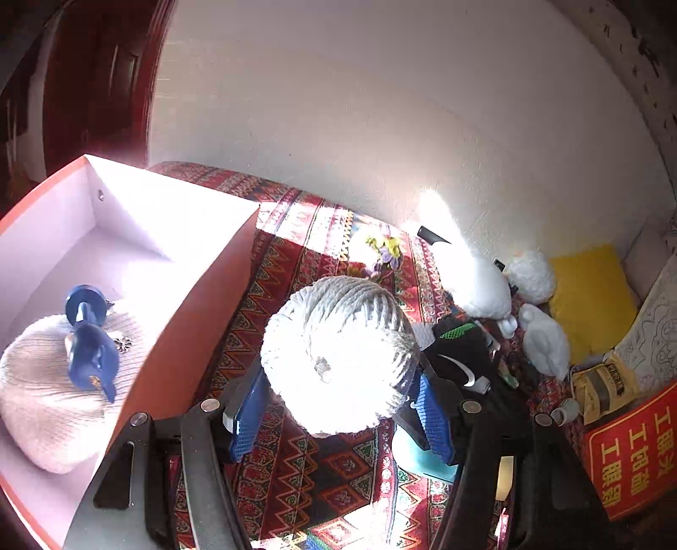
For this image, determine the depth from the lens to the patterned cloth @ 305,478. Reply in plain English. I'd estimate 7.8 in.
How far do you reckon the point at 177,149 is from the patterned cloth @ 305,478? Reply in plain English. About 31.4 in.
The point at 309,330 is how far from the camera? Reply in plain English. It's roughly 3.7 in from the lens.
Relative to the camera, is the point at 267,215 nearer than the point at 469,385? No
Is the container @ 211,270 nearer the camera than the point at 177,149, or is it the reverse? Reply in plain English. Closer: the container @ 211,270
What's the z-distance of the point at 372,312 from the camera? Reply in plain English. Around 3.8 in.
